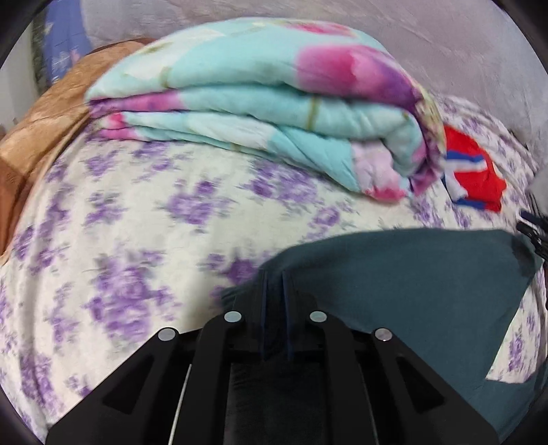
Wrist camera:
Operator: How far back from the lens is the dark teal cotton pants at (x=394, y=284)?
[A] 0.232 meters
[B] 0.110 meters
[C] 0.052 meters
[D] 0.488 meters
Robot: [B] 0.110 meters
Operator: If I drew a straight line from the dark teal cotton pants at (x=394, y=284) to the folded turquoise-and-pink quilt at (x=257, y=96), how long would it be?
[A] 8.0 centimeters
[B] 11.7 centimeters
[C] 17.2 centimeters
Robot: [C] 17.2 centimeters
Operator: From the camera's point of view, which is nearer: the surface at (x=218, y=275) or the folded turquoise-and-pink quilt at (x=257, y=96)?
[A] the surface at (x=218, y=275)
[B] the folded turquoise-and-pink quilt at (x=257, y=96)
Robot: [A] the surface at (x=218, y=275)
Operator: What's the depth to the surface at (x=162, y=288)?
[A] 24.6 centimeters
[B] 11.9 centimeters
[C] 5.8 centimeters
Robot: [B] 11.9 centimeters
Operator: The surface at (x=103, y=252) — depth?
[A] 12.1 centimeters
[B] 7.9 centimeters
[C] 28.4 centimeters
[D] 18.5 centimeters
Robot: [A] 12.1 centimeters
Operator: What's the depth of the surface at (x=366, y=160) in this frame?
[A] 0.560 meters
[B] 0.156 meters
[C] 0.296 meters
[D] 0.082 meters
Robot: [B] 0.156 meters
